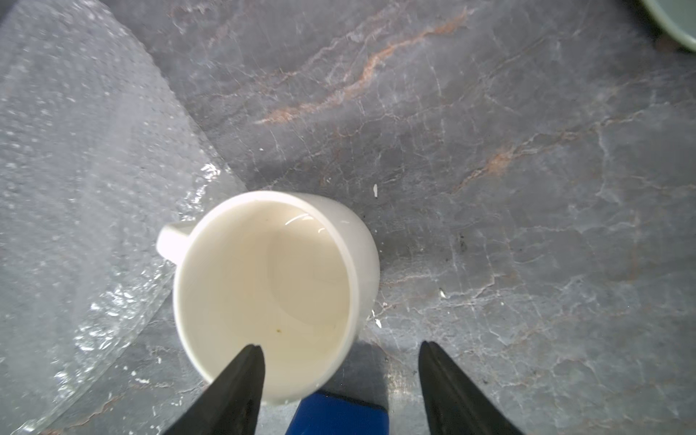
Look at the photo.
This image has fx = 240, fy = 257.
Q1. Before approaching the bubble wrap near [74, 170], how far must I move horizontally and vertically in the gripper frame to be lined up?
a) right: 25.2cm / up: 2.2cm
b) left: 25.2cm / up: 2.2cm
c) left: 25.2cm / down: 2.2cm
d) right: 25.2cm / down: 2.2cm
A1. b)

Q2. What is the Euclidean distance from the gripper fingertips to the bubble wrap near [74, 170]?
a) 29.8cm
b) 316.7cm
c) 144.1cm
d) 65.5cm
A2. a)

